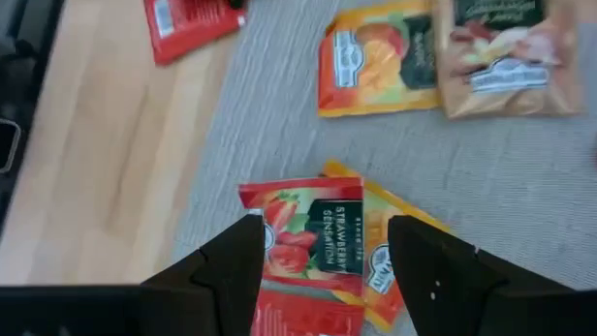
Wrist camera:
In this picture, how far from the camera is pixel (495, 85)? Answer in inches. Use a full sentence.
Pixel (495, 85) sits 6.2 inches from the camera.
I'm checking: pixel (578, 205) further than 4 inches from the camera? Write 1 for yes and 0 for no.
1
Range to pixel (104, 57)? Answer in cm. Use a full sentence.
Pixel (104, 57) is at a depth of 25.1 centimeters.
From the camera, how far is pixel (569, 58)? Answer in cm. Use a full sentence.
Relative to the camera, pixel (569, 58) sits at a depth of 15.3 centimeters.
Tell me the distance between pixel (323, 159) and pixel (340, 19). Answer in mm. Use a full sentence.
A straight line from pixel (323, 159) to pixel (340, 19) would be 84 millimeters long.
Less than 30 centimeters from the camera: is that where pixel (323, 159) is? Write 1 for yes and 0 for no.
1
